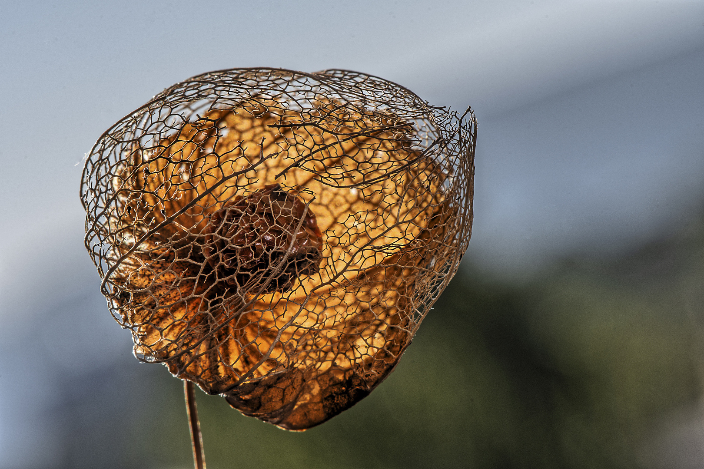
Query: dist the dried seed pod at <281, 232> to the spot at <216, 223>?
Result: Roughly 0.007 metres.
Query: Need depth of the spot at <216, 223> from the camera.
Result: Roughly 0.073 metres.
Query: Where along the depth axis is the spot at <337, 282>, counting from the camera?
Result: Roughly 0.074 metres.
